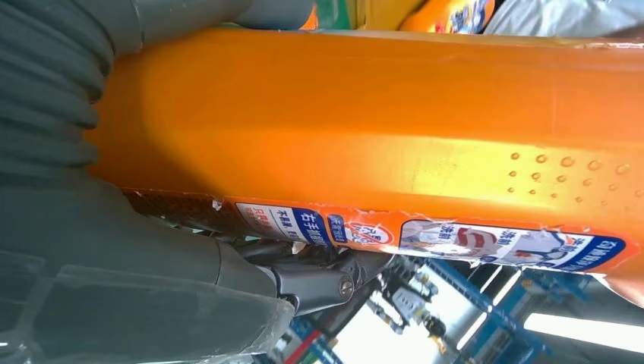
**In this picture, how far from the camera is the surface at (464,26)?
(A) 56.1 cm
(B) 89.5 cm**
(A)

